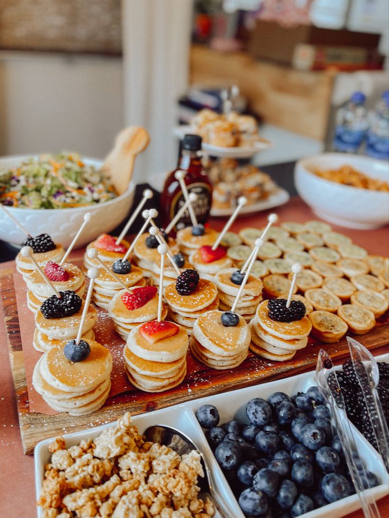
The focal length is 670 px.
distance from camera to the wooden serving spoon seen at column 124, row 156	1.20 m
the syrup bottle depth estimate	1.13 m
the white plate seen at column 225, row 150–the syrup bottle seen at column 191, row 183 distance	0.19 m
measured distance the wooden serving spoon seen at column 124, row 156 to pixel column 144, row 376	0.50 m
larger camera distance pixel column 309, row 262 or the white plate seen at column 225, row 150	the white plate seen at column 225, row 150
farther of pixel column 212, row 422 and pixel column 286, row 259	pixel column 286, row 259
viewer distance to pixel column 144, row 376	0.83 m
